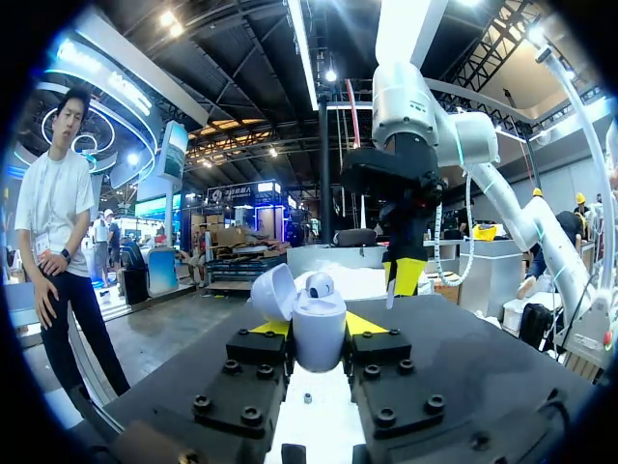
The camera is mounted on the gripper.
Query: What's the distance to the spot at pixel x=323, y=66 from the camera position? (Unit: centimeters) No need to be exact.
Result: approx. 229 centimeters
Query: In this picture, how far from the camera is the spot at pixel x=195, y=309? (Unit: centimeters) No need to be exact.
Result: approx. 211 centimeters
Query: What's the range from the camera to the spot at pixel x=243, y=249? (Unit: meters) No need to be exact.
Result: approx. 2.88 meters
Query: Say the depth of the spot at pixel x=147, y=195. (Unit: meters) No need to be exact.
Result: approx. 3.13 meters
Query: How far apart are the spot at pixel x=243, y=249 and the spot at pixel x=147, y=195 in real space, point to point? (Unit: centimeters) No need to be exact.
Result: approx. 276 centimeters
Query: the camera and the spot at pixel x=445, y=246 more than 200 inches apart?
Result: nope
